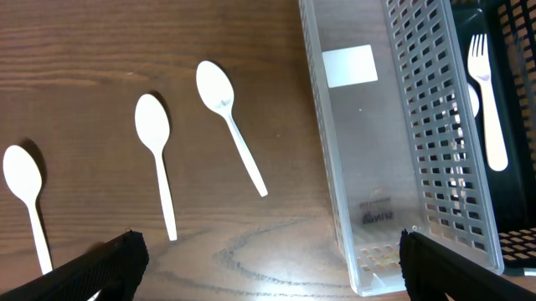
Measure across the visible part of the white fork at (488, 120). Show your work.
Real size ≈ 16.2 cm
Edges: (474, 35), (497, 170)
Size in the image = √((497 − 474)² + (170 − 35)²) = 137 px
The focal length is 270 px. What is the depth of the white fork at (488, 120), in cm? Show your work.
Depth = focal length × real size / size in the image = 270 × 16.2 / 137 = 31.9 cm
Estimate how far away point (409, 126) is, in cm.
31.7
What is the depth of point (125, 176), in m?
0.316
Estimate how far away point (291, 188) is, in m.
0.317
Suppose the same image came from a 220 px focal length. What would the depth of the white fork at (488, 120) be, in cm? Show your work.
Depth = focal length × real size / size in the image = 220 × 16.2 / 137 = 26.0 cm
